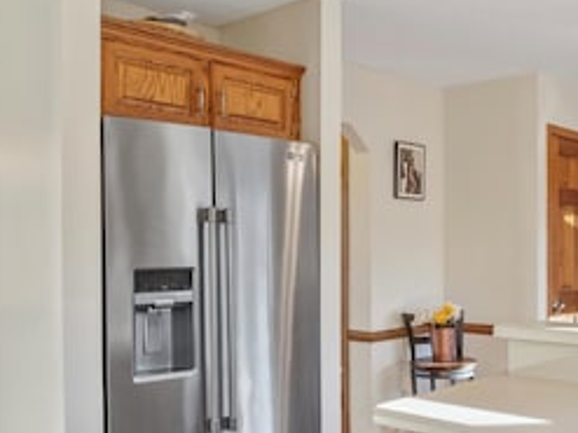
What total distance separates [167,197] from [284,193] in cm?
55

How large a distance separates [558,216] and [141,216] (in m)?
3.15

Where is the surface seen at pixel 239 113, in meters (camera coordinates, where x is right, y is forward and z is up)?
(-0.19, 3.09, 0.42)

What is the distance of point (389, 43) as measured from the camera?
4.05m

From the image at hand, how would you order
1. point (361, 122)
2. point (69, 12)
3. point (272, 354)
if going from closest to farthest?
1. point (69, 12)
2. point (272, 354)
3. point (361, 122)

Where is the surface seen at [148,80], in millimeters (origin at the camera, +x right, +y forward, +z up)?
(-498, 2817, 492)

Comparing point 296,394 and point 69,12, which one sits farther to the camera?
point 296,394

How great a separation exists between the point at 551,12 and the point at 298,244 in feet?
5.52

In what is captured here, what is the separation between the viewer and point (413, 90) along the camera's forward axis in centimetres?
493

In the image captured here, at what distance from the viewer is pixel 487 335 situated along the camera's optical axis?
15.8 feet

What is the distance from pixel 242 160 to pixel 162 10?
1052 millimetres

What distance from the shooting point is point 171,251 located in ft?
8.93

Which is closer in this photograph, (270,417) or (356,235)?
(270,417)

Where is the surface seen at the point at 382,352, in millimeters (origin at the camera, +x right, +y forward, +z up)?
(614, 4622, -880)

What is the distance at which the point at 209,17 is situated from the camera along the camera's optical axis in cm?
368

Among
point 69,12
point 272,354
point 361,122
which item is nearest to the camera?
point 69,12

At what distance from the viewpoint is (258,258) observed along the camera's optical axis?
298 cm

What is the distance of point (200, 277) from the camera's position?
9.12 feet

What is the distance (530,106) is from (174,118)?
268 centimetres

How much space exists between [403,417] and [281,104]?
1828 millimetres

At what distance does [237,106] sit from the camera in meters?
3.08

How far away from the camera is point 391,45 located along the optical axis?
13.4 ft
